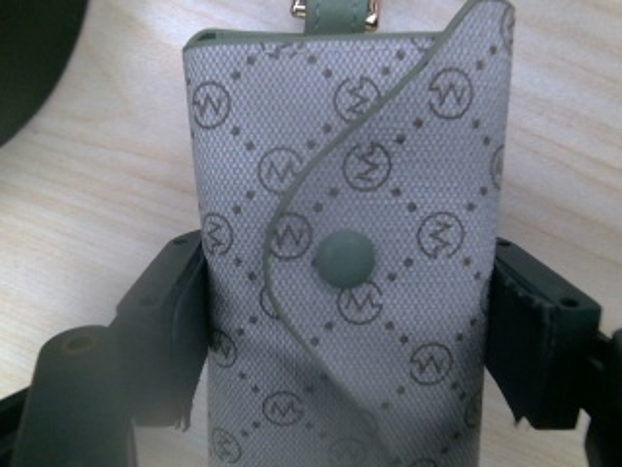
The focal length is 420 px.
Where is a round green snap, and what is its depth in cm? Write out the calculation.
Pixel: (345, 261)
Edges: (335, 287), (353, 232)
Apparent size = √((353 − 335)² + (287 − 232)²) = 58 px
Physical size ≈ 1.1 cm
Distance from the camera = focal length × physical size ÷ apparent size = 420 × 1.1 ÷ 58 = 8.0 cm
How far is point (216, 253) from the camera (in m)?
0.080
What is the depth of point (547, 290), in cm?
7.1
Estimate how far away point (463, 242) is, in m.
0.075
